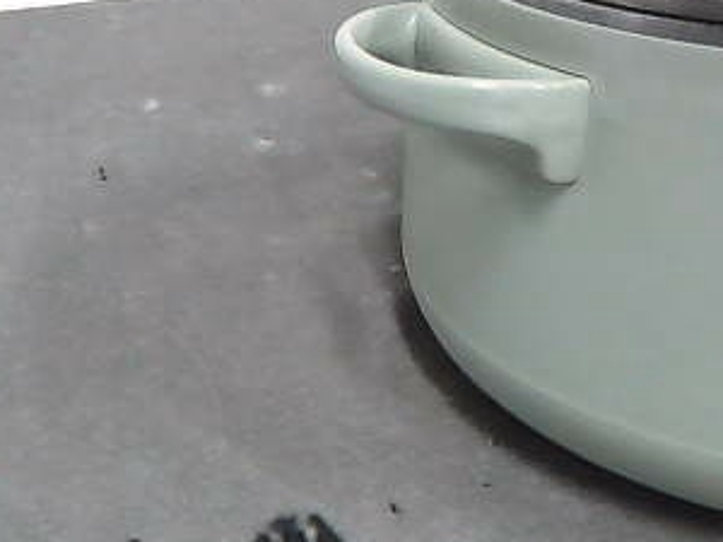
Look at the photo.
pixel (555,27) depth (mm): 249
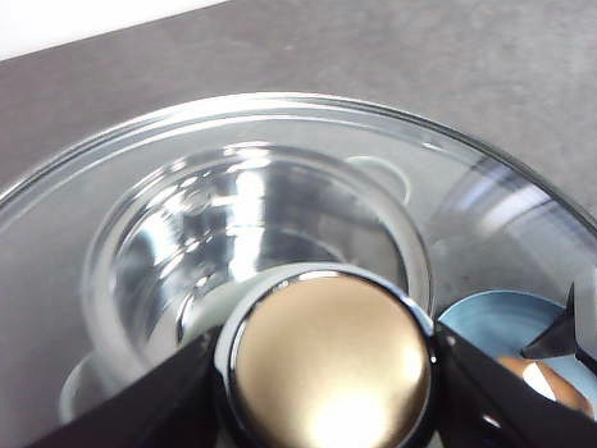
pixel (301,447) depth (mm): 99
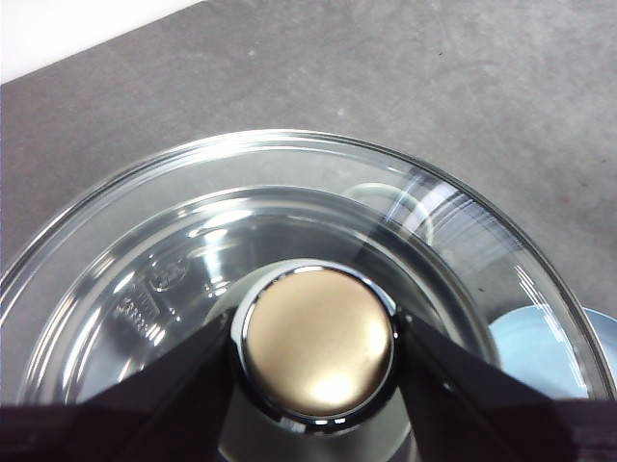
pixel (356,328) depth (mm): 109
